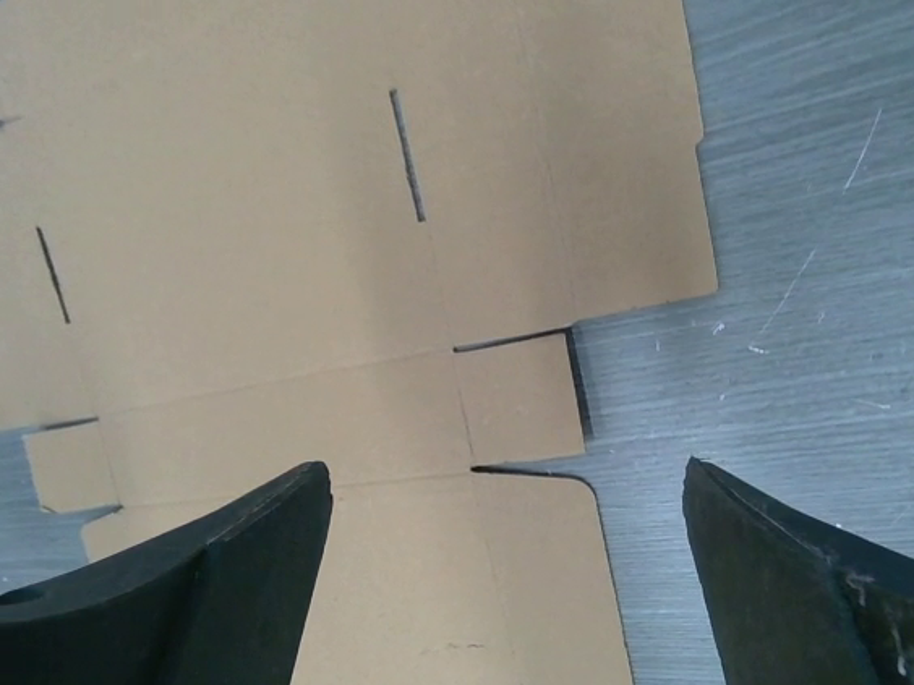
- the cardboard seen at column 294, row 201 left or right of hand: Left
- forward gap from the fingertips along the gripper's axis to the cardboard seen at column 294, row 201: 20 centimetres
